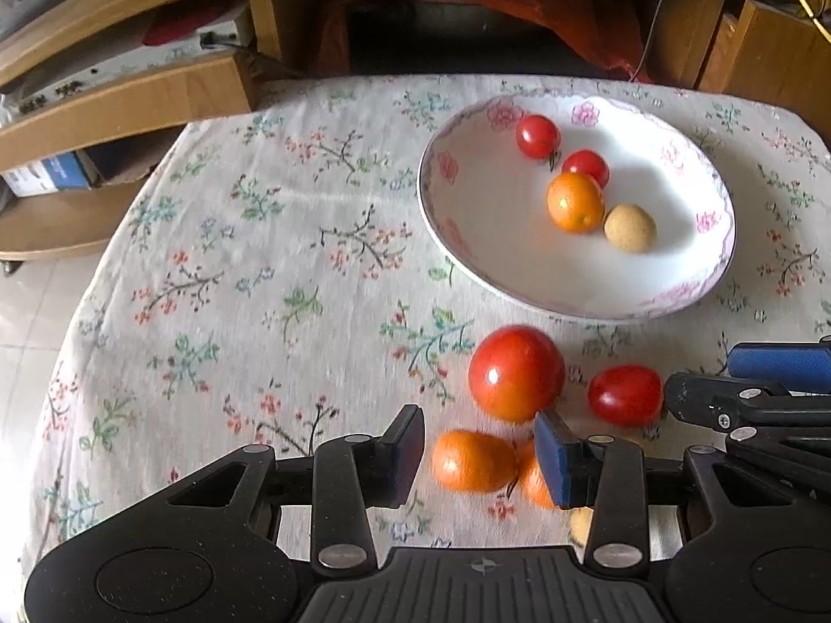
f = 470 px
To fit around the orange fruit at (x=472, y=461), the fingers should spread 4 cm.
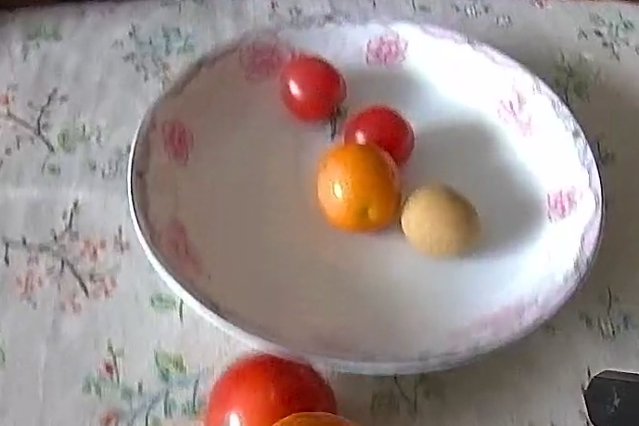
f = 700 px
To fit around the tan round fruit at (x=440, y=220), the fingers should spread 3 cm.
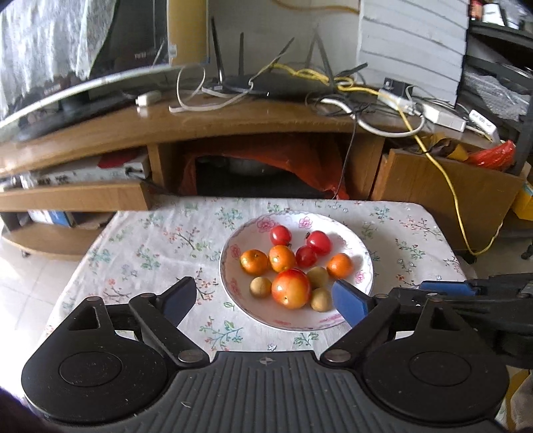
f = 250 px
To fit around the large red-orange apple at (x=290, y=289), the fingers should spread 4 cm.
